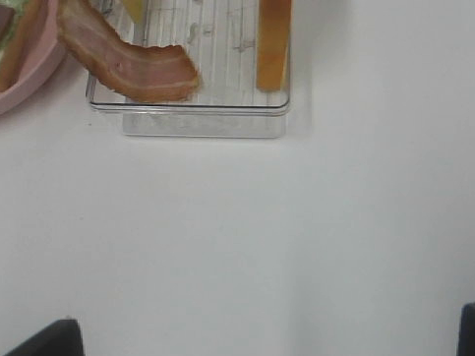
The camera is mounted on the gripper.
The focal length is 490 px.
Which way should the camera turn, left or right, for the bacon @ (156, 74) to still be visible after whatever is at the centre of the current view has left the frame?
Answer:
Left.
With the picture turned half a revolution, where would the gripper lie relative to the bacon, left or right?
Answer:
Left.
